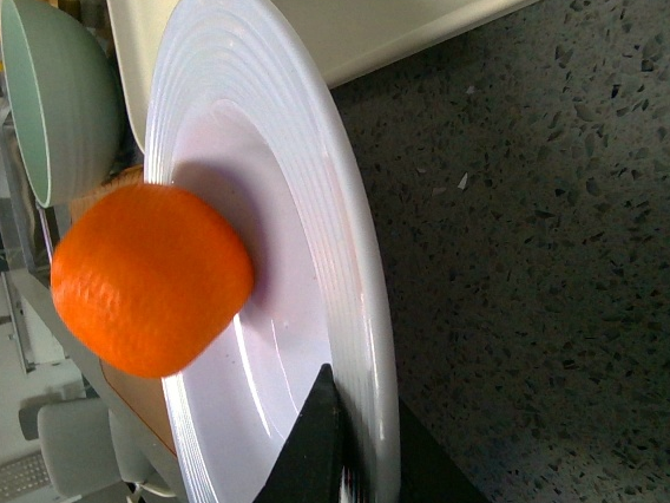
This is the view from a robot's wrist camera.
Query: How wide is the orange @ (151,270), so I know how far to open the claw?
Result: Somewhere near 6.4 cm.
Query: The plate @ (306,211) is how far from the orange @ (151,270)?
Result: About 7.0 cm, straight-line.
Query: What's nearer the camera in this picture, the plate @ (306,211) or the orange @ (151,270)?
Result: The nearer one is the plate.
